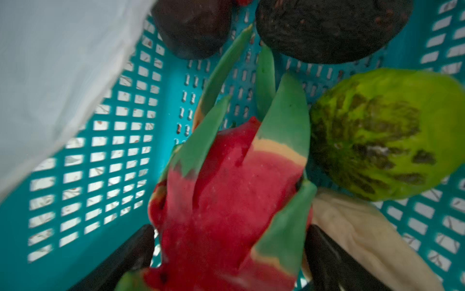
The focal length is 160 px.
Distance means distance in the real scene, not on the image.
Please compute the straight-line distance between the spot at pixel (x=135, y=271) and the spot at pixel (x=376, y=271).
Just about 4.5 in.
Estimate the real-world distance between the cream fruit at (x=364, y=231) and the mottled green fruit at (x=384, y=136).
It's about 2.0 in.
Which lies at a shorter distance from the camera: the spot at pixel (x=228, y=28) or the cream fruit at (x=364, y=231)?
The cream fruit at (x=364, y=231) is the nearer one.
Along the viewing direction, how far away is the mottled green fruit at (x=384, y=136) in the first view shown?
3.1 in or so.
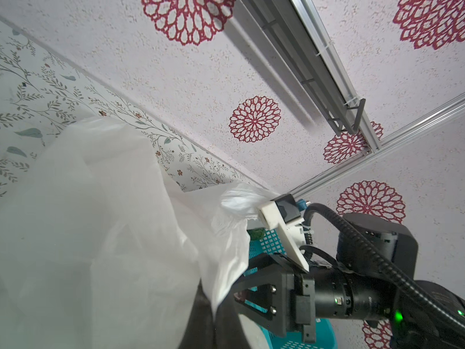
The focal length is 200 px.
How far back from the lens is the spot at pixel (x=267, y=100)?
Estimated at 24.0 in.
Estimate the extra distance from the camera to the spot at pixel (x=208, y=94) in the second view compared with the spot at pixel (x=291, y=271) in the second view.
13.3 in behind.
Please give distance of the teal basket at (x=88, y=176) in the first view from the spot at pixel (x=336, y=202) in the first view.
Looks like 7.2 in.
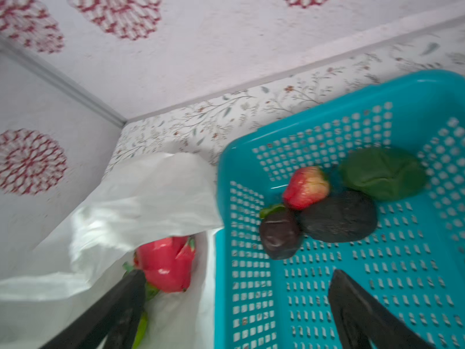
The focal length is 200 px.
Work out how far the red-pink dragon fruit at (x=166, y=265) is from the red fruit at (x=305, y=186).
Roughly 8.9 in in a straight line.
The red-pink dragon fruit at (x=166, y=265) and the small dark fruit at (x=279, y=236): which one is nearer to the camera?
It's the small dark fruit.
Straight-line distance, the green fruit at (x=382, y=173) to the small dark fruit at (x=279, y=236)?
My estimate is 5.3 in.
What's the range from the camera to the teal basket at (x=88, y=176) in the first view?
Maybe 5.0 in.
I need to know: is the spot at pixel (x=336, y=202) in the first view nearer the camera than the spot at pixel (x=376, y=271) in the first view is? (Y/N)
N
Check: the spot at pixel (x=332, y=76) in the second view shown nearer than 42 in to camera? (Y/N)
Y
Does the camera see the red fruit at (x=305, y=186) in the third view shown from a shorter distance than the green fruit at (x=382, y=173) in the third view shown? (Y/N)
N
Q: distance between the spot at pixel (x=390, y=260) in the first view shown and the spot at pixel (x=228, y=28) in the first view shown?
Around 7.2 in.
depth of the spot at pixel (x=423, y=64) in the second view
I'd say 23.3 in.
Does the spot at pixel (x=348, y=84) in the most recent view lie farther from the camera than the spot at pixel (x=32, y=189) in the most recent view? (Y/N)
N
